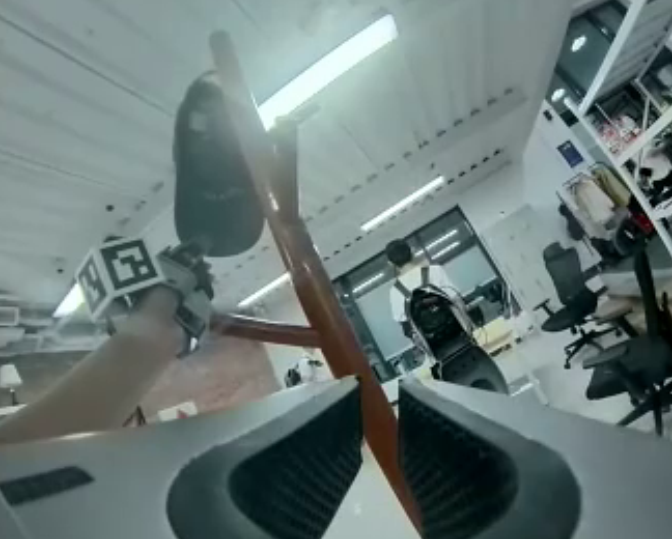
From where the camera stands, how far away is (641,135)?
1.171 m

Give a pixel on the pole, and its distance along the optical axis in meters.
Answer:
(330, 334), 0.257 meters

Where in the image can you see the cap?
(214, 166)

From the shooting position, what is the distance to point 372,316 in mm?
5601

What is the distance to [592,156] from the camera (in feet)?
13.274

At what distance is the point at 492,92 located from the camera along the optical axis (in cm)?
274.2

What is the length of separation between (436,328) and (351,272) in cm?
367.8

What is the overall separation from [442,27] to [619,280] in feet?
12.862

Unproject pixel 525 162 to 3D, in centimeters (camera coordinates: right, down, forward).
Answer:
(319.0, -176.1, 447.3)

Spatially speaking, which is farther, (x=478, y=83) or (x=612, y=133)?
(x=478, y=83)

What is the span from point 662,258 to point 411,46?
12.511 feet

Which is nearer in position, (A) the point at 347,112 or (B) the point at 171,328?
(B) the point at 171,328

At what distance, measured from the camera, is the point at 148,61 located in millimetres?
1292

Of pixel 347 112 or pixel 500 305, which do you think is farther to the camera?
pixel 500 305

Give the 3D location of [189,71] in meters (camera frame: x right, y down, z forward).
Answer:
(-0.834, -1.047, 1.454)

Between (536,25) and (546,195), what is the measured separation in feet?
10.085

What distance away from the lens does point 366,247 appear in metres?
5.586

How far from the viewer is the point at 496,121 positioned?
3193 millimetres

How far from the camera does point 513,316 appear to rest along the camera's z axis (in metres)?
4.501
